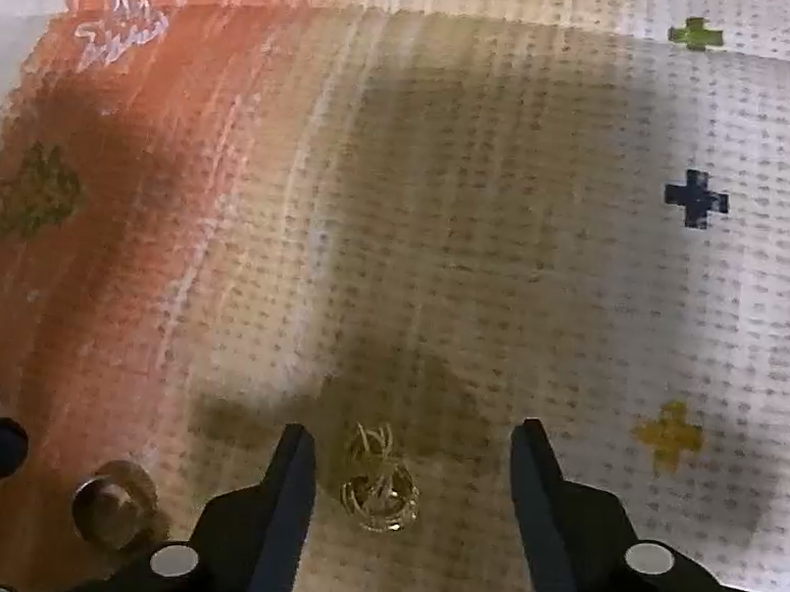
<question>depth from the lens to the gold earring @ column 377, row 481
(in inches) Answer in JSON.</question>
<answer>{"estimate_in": 5.1}</answer>
